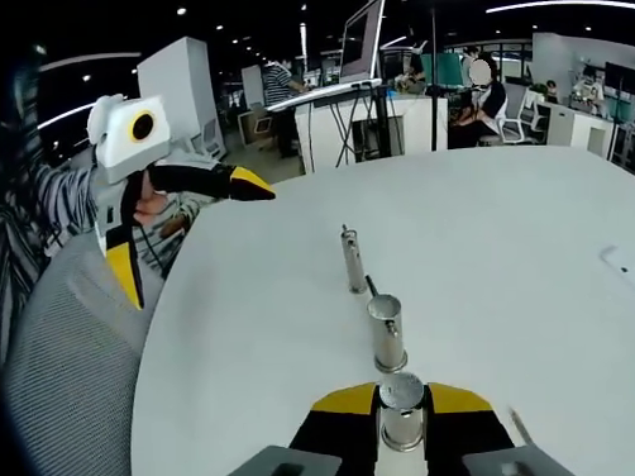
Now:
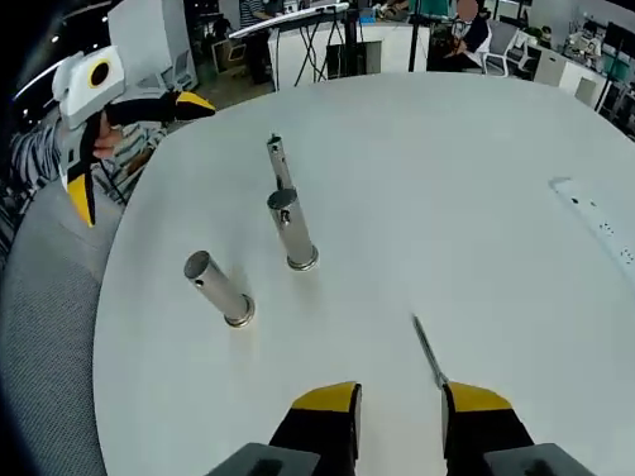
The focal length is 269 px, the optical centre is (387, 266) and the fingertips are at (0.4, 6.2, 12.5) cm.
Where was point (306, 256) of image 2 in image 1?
[398, 359]
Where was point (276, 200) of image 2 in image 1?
[379, 311]
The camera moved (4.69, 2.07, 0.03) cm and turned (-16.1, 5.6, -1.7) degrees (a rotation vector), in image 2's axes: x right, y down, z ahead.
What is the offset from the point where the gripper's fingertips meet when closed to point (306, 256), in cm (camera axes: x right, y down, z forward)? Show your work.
Same point in image 1: (398, 359)
Lens distortion: small
Corrected for the turn = (398, 359) rotated by (16.1, -5.6, 1.7) degrees = (370, 280)
Shift in x = 370 − 306 = 64 px
Pixels from centre = 370 − 387 = -17 px
Depth = (focal length × move right − pixels from centre × move ahead) / shift = (269 × 4.69 − (-17) × 0.03) / 64 = (1261.61 − (-0.51)) / 64 = 1262.12 / 64 = 19.7 cm
Right of the camera ≈ -6.1 cm
Down from the camera ≈ -0.8 cm
From the fingertips = (right, down, depth) − fingertips = (-6.1, -0.8, 19.7) − (0.4, 6.2, 12.5) = (-6.5, -7.0, 7.2) cm
Between the fingers? no
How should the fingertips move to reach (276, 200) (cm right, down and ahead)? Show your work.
Same point in image 1: (379, 311)
Lens distortion: too large to triangulate
Estimated depth ≈ 14.9 cm
Right of the camera ≈ -6.7 cm
Down from the camera ≈ -4.0 cm
From the fingertips = (right, down, depth) − fingertips = (-6.7, -4.0, 14.9) − (0.4, 6.2, 12.5) = (-7.1, -10.2, 2.4) cm
Between the fingers? no
